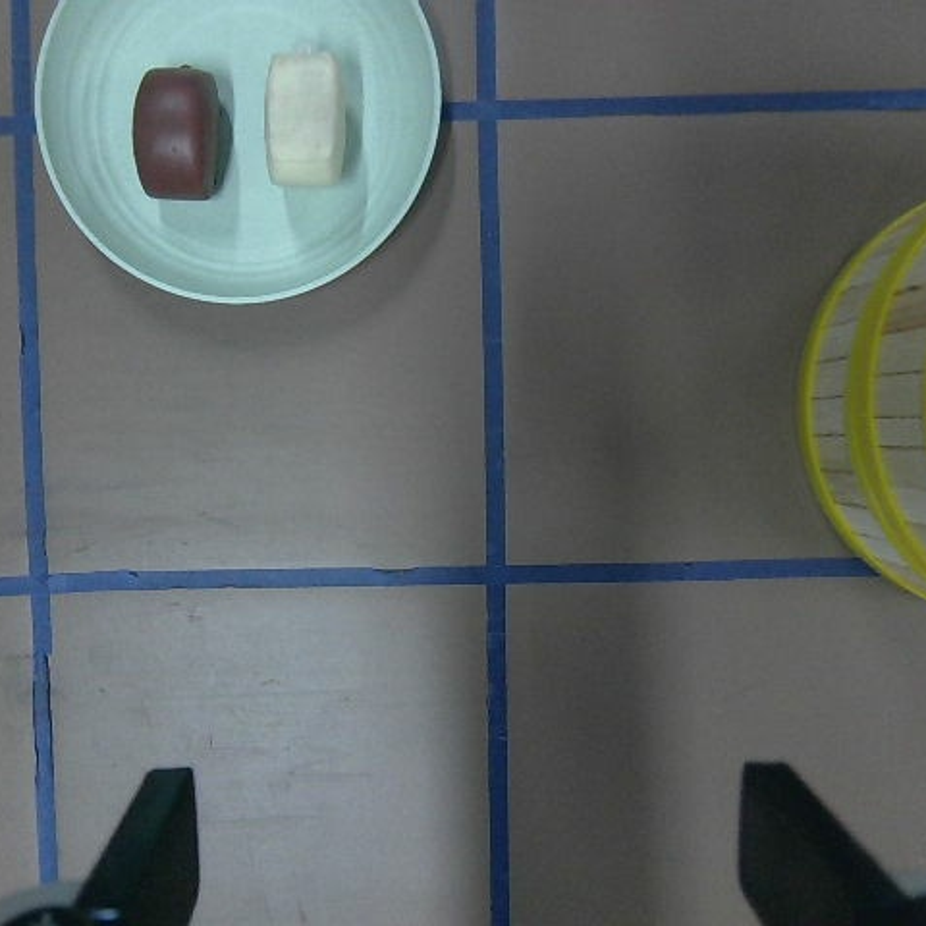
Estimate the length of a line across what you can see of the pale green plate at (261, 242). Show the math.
True span ≈ 19.2 cm
Opposite edges: (43, 151), (433, 151)
Span in pixels = 433 - 43 = 390 px
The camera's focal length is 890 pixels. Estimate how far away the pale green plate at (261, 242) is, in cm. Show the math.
Distance = focal length · true span / span in pixels = 890 · 19.2 / 390 = 43.8 cm
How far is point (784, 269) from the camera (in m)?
0.456
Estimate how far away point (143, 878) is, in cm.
11.7
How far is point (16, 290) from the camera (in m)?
0.468
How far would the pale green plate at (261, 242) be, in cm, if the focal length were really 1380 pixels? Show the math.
Distance = focal length · true span / span in pixels = 1380 · 19.2 / 390 = 67.9 cm
